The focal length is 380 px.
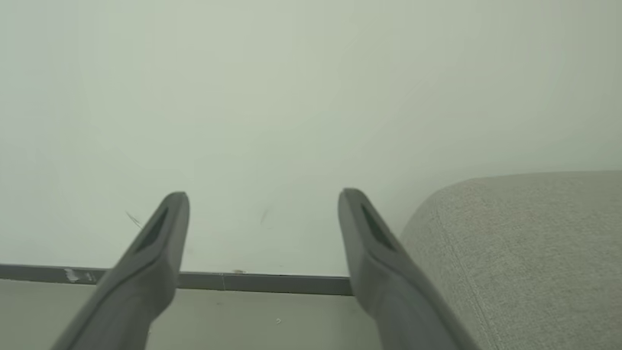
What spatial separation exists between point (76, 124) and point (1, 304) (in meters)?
0.475

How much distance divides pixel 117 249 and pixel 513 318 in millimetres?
684

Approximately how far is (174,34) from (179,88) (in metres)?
0.077

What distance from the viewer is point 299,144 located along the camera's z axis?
58.6cm

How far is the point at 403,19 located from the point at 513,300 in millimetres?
347

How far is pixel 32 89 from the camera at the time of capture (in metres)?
0.553

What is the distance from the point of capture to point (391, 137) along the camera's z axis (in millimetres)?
574

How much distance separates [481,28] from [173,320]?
67.1 centimetres

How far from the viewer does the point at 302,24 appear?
0.501 m

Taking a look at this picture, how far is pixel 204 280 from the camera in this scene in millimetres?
736

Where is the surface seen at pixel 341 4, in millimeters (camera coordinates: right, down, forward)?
(37, -212, 489)

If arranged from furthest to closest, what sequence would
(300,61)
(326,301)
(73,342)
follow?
1. (326,301)
2. (300,61)
3. (73,342)

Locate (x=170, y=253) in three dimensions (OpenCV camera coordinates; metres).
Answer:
(-0.033, 0.019, 0.085)

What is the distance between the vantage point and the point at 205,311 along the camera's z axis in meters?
0.702

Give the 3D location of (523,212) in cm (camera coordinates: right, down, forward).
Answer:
(19.4, 3.5, 38.1)

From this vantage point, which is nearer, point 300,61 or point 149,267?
point 149,267

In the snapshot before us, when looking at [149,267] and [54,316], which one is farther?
[54,316]

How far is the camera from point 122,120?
0.575 metres

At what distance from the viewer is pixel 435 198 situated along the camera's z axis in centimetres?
45.8

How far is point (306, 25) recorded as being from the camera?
1.645ft

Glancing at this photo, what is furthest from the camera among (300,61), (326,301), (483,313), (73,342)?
(326,301)

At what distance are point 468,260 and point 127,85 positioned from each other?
506 mm

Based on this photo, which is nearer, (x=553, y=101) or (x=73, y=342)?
(x=73, y=342)
